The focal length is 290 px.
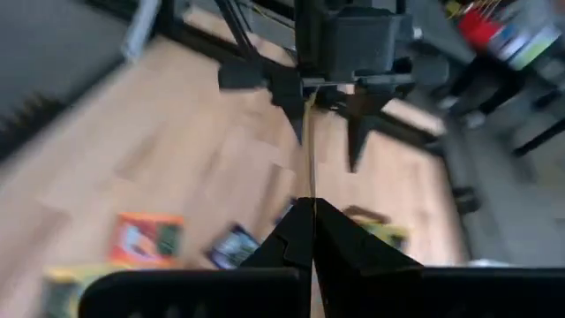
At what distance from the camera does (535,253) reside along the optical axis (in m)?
2.10

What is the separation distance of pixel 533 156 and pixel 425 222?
346.9 cm

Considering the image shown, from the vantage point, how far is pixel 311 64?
21.5 cm

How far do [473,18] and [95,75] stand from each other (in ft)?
7.70

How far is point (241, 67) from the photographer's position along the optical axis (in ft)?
0.69

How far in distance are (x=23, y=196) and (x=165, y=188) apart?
158 millimetres

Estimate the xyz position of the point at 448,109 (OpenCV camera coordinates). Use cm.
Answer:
(173.9, -56.4, 309.5)

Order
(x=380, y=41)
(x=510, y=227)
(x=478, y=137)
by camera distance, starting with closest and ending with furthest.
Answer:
(x=380, y=41)
(x=510, y=227)
(x=478, y=137)

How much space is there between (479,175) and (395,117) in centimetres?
225.6

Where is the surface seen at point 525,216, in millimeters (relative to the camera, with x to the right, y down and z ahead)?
(1976, 468, 2352)

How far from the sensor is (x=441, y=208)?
603 mm

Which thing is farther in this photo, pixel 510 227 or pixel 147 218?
pixel 510 227

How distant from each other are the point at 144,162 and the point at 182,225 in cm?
11.8

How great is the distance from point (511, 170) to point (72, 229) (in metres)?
3.43

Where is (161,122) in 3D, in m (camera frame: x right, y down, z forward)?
(-0.215, -0.065, 0.478)

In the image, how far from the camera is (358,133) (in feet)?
0.79

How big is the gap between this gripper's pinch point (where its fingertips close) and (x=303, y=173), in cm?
41.7

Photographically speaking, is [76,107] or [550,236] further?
[550,236]

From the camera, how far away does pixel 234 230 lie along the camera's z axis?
15.97 inches

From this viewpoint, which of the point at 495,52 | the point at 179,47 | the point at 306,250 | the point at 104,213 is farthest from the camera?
the point at 495,52

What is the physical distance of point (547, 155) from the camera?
3068 millimetres

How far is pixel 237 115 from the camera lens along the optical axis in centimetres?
55.7

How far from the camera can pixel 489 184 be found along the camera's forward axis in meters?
2.45

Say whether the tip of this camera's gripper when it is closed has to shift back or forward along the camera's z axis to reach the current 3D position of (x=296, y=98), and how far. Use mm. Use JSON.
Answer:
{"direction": "forward", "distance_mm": 113}

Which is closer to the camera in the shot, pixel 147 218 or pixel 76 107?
pixel 147 218

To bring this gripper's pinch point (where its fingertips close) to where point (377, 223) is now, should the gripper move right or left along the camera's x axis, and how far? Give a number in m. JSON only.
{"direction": "right", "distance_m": 0.127}

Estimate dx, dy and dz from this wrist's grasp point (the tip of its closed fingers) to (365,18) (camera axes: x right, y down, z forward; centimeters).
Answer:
(3.4, -10.1, 5.6)
